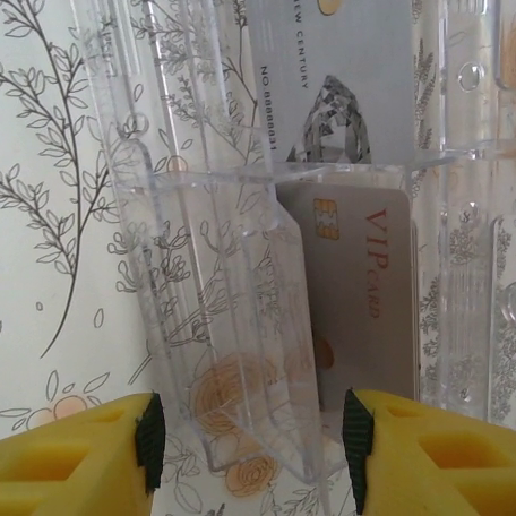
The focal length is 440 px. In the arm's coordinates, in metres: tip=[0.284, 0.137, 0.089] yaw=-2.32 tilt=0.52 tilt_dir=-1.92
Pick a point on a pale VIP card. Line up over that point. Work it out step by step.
Pale VIP card: pixel (360, 278)
Going straight down, the gripper lands at: (153, 298)
Error right in the picture ≈ 0.041 m
Error up in the picture ≈ 0.019 m
Picture right, in the arm's axes = (cos(yaw), sin(yaw)) = (cos(-2.32), sin(-2.32)) = (-0.681, -0.732)
Picture up, in the arm's axes = (-sin(yaw), cos(yaw)) = (0.732, -0.681)
Move = error right × picture right + error up × picture up = 0.041 × (-0.681, -0.732) + 0.019 × (0.732, -0.681) = (-0.014, -0.043) m
New position = tip + move = (0.284, 0.137) + (-0.014, -0.043) = (0.270, 0.094) m
Distance to move = √((-0.014)² + (-0.043)²) = 0.045 m
Already lined up (within 0.02 m)? 0.045 ≥ 0.02, so no
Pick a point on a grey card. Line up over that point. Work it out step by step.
Grey card: pixel (338, 63)
Going straight down, the gripper lands at: (153, 298)
Error right in the picture ≈ 0.034 m
Error up in the picture ≈ 0.074 m
Picture right, in the arm's axes = (cos(yaw), sin(yaw)) = (cos(-2.32), sin(-2.32)) = (-0.681, -0.732)
Picture up, in the arm's axes = (-sin(yaw), cos(yaw)) = (0.732, -0.681)
Move = error right × picture right + error up × picture up = 0.034 × (-0.681, -0.732) + 0.074 × (0.732, -0.681) = (0.031, -0.075) m
New position = tip + move = (0.284, 0.137) + (0.031, -0.075) = (0.315, 0.062) m
Distance to move = √(0.031² + (-0.075)²) = 0.081 m
Already lined up (within 0.02 m)? 0.081 ≥ 0.02, so no
